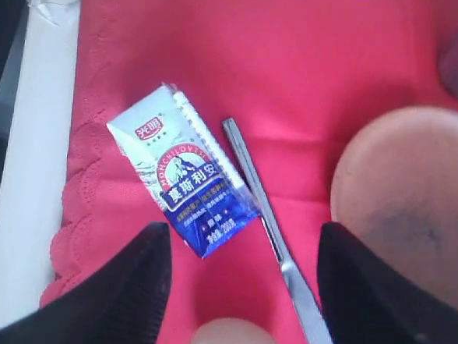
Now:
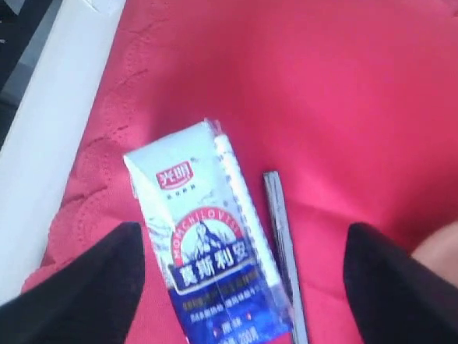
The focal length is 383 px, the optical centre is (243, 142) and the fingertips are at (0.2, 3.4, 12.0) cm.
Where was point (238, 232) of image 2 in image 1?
[205, 157]
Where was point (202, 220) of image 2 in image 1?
[177, 154]
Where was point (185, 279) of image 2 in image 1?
[174, 198]
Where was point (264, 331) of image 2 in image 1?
[239, 219]
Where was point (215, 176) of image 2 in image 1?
[180, 122]
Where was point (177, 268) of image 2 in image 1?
[166, 192]
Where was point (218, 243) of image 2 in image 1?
[192, 168]
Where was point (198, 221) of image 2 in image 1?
[174, 156]
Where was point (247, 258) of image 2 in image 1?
[216, 174]
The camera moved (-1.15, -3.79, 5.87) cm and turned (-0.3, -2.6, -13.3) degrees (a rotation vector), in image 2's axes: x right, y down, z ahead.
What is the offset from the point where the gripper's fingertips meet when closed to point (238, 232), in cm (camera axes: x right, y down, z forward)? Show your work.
In image 1: (205, 157)
Lens distortion: small
Corrected for the turn = (205, 157) rotated by (0.3, 2.6, 13.3) degrees = (220, 148)
Disparity in y = 148 - 232 = -84 px
Pixels from centre = 148 - 142 = 6 px
Depth = (focal length * move down - pixels from centre * move ahead) / disparity = (383 * (-3.79) - 6 * 5.87) / (-84) = (-1451.57 - 35.22) / (-84) = -1486.79 / (-84) = 17.7 cm
Right of the camera = (x - centre x) * depth / focal length = (238 - 243) * 17.7 / 383 = -0.2 cm
Down from the camera = (y - centre y) * depth / focal length = (232 - 142) * 17.7 / 383 = 4.2 cm
From the fingertips = (right, down, depth) - fingertips = (-0.2, 4.2, 17.7) - (0.2, 3.4, 12.0) = (-0.4, 0.8, 5.7) cm
Would the fingertips close on that exact spot? no
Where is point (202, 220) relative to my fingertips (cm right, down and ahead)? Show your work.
In image 1: (177, 154)
Lens distortion: small
Corrected for the turn = (177, 154) rotated by (0.3, 2.6, 13.3) degrees = (194, 139)
Disparity in y = 139 - 220 = -81 px
Pixels from centre = 139 - 142 = -3 px
Depth = (focal length * move down - pixels from centre * move ahead) / disparity = (383 * (-3.79) - (-3) * 5.87) / (-81) = (-1451.57 - (-17.61)) / (-81) = -1433.96 / (-81) = 17.7 cm
Right of the camera = (x - centre x) * depth / focal length = (202 - 243) * 17.7 / 383 = -1.9 cm
Down from the camera = (y - centre y) * depth / focal length = (220 - 142) * 17.7 / 383 = 3.6 cm
From the fingertips = (right, down, depth) - fingertips = (-1.9, 3.6, 17.7) - (0.2, 3.4, 12.0) = (-2.1, 0.2, 5.7) cm
Would the fingertips close on that exact spot? no
